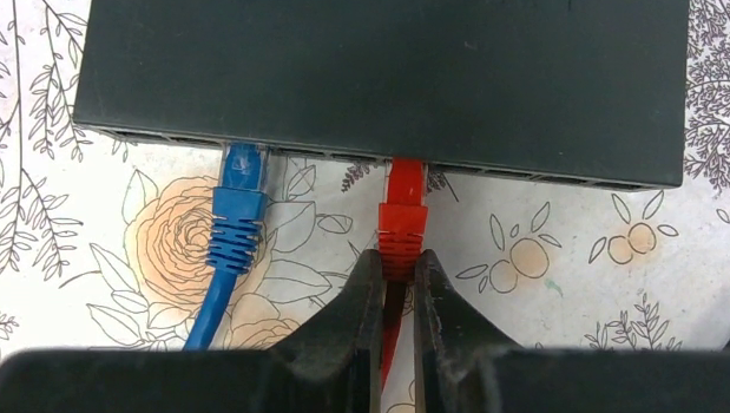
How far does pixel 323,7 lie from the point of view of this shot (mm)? 130 millimetres
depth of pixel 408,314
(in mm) 95 millimetres
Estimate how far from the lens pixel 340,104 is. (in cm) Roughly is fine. 13 centimetres
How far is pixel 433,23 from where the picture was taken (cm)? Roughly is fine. 13 centimetres
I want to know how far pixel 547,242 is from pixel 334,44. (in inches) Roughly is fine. 3 inches
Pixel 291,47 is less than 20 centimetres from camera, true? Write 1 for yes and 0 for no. 1
